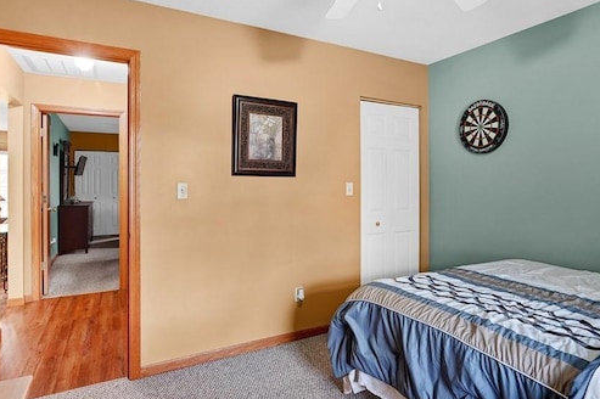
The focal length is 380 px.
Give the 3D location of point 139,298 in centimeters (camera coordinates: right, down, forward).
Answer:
(-103, 64, 256)

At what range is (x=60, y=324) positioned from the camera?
350 cm

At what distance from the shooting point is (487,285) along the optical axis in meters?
1.96

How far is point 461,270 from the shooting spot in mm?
2291

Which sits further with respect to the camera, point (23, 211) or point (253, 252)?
point (23, 211)

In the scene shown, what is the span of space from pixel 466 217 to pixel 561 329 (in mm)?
2063

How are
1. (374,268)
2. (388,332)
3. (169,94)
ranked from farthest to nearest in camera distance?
1. (374,268)
2. (169,94)
3. (388,332)

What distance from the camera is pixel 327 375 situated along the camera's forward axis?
246cm

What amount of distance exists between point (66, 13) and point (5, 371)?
233 cm

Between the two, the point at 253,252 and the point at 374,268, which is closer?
the point at 253,252

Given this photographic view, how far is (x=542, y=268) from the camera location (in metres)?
2.34

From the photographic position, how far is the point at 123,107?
4330 mm

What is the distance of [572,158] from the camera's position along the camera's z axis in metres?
2.50

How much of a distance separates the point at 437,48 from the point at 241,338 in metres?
2.86

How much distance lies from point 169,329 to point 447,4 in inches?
112

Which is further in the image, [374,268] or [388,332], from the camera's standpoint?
[374,268]

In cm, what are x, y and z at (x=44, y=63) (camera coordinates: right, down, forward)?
(-237, -127, 374)

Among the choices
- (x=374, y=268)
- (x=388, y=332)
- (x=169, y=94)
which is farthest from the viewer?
(x=374, y=268)

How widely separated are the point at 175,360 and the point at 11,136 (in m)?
2.99

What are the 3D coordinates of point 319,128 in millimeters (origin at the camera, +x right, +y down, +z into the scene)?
(169, -590, 3156)

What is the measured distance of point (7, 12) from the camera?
226 cm

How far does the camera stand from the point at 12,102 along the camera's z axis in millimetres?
3951

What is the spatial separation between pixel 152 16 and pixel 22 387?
2265 mm
